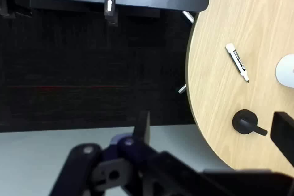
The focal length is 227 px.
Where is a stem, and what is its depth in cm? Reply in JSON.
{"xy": [245, 121], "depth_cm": 59.6}
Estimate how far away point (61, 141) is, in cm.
102.4
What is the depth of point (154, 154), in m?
0.099
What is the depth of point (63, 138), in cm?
105.5
